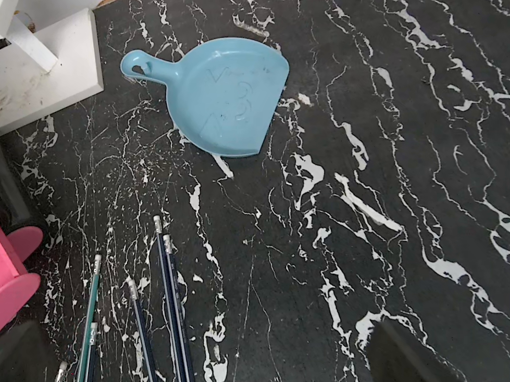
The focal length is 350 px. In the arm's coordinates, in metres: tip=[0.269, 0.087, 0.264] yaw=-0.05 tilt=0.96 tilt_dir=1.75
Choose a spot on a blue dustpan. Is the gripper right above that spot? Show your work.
Blue dustpan: pixel (225, 83)
Spot straight below the gripper: (293, 335)
Offset right in the image ~ -0.056 m
Offset up in the image ~ 0.257 m
Image right, in the arm's axes = (cos(yaw), sin(yaw)) = (cos(-0.05), sin(-0.05)) = (0.999, -0.050)
Image up, in the arm's axes = (-sin(yaw), cos(yaw)) = (0.050, 0.999)
Move = offset right * image right + offset up * image up = -0.056 * (0.999, -0.050) + 0.257 * (0.050, 0.999) = (-0.043, 0.260) m
Target = tip + move = (0.269, 0.087) + (-0.043, 0.260) = (0.226, 0.347) m
Distance to move = sqrt((-0.043)**2 + 0.260**2) = 0.264 m
Lined up (within 0.02 m)? 0.264 >= 0.02, so no
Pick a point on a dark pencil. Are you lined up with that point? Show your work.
Dark pencil: pixel (132, 287)
Spot straight below the gripper: (293, 335)
Offset right in the image ~ -0.160 m
Offset up in the image ~ 0.039 m
Image right, in the arm's axes = (cos(yaw), sin(yaw)) = (cos(-0.05), sin(-0.05)) = (0.999, -0.050)
Image up, in the arm's axes = (-sin(yaw), cos(yaw)) = (0.050, 0.999)
Move = offset right * image right + offset up * image up = -0.160 * (0.999, -0.050) + 0.039 * (0.050, 0.999) = (-0.158, 0.047) m
Target = tip + move = (0.269, 0.087) + (-0.158, 0.047) = (0.111, 0.134) m
Distance to move = sqrt((-0.158)**2 + 0.047**2) = 0.165 m
Lined up (within 0.02 m)? 0.165 >= 0.02, so no
